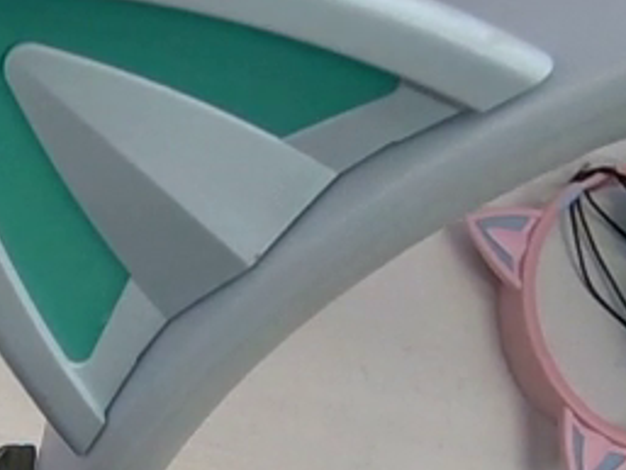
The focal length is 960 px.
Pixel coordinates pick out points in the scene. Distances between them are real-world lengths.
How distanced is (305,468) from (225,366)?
43.1 cm

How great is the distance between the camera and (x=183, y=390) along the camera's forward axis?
0.087m

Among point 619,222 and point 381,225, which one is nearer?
point 381,225

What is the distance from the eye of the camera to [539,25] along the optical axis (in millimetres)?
82

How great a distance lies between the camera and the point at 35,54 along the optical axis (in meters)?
0.073

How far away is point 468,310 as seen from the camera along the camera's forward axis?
59.2cm

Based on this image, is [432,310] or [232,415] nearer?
[232,415]

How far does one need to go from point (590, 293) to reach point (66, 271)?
0.598m

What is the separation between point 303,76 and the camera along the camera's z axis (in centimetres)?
7.7

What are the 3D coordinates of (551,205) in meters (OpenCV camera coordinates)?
(0.136, -0.015, 0.608)

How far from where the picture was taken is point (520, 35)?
0.081 meters

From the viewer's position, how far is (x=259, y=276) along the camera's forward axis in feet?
0.270

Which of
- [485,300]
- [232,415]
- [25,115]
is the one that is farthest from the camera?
[485,300]

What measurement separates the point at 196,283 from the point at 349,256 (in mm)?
13

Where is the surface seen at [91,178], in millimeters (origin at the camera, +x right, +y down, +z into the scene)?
(-18, -5, 78)

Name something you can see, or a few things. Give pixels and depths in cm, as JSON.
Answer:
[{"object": "cat ear", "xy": [132, 140], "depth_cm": 7.7}]

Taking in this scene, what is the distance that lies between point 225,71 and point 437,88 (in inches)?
0.63

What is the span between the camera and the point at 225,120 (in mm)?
78
